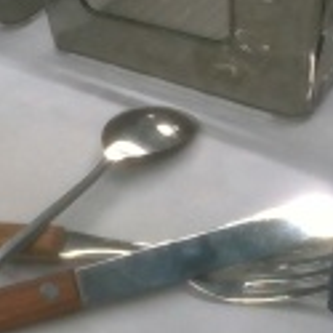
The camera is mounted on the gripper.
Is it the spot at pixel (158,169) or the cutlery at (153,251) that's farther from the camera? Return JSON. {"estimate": "spot at pixel (158,169)"}
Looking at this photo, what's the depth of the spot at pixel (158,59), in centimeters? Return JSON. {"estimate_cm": 28.2}
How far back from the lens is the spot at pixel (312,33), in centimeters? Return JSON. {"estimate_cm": 23.2}
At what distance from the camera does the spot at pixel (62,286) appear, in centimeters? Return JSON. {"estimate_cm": 19.1}
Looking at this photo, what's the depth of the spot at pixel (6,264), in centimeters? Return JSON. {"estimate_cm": 21.5}
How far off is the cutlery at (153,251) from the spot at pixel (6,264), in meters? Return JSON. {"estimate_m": 0.059}
